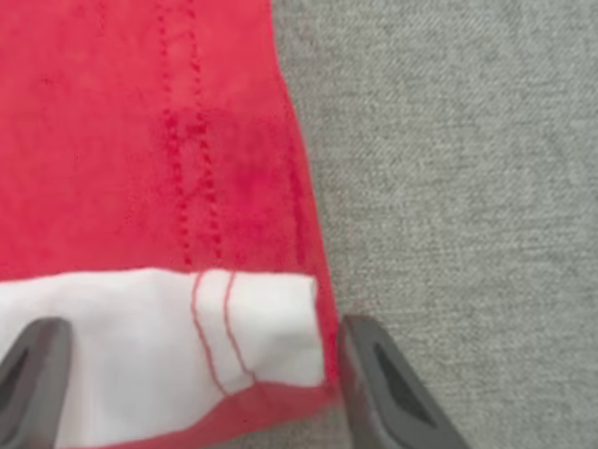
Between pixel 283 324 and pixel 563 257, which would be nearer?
pixel 283 324

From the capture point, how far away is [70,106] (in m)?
0.108

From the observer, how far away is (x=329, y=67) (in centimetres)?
12.8

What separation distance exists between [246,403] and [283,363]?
0.012 meters

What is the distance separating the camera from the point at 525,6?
0.437 feet

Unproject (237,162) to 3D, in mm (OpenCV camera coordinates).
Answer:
(-9, -9, 103)

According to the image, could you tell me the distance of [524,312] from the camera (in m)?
0.116

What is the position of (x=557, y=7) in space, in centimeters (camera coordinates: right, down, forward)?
(4.8, -4.0, 13.3)

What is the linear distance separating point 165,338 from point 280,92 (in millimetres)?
41

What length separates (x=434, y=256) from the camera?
118 mm

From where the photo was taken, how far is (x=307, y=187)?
10.9 cm

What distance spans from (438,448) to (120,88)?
71 mm

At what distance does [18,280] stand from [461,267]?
2.91 inches

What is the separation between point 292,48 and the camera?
0.129 meters

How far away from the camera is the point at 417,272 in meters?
0.117

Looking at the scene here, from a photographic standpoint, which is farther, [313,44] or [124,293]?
[313,44]

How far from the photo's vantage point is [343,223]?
0.119 metres

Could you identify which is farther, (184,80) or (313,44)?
(313,44)

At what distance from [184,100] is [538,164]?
0.063m

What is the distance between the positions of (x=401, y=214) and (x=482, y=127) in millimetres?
22

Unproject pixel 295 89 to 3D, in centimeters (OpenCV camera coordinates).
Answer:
(-0.1, -2.5, 12.7)
